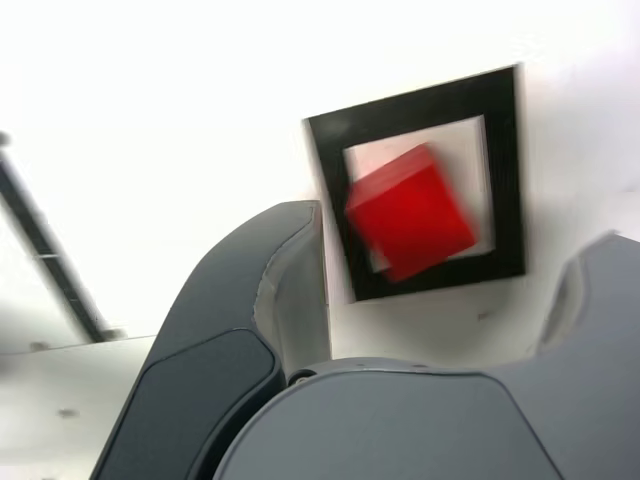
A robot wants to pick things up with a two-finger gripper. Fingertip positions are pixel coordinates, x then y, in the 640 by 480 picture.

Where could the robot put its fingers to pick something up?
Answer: [[353, 234], [469, 172]]

